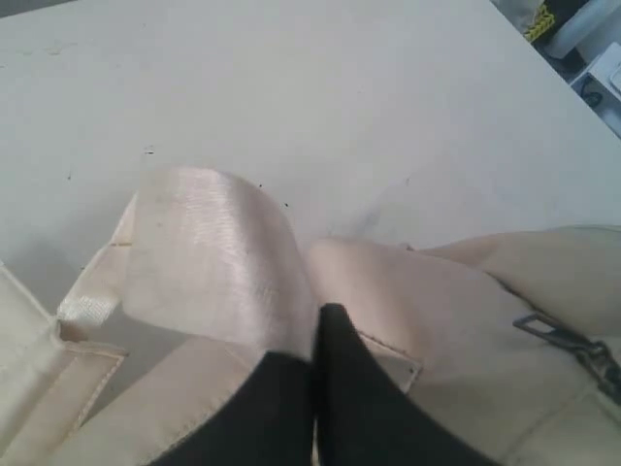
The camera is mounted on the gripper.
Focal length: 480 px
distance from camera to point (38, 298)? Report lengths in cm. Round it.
27
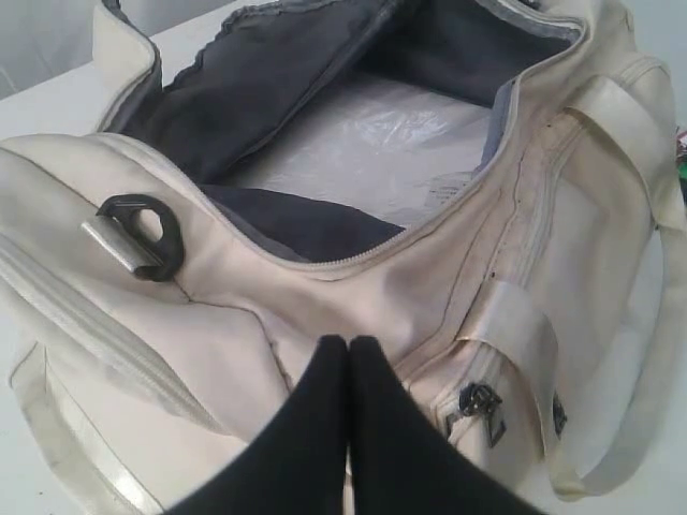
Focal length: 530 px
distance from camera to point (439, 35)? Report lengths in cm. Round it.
50
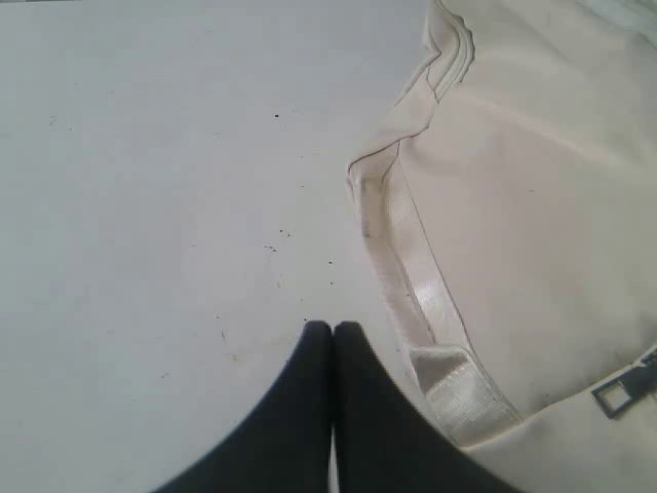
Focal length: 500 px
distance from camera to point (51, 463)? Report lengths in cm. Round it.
23
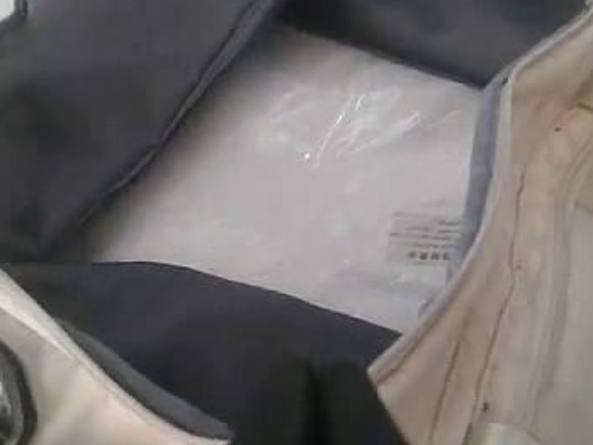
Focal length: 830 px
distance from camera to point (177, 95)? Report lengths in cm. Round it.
47
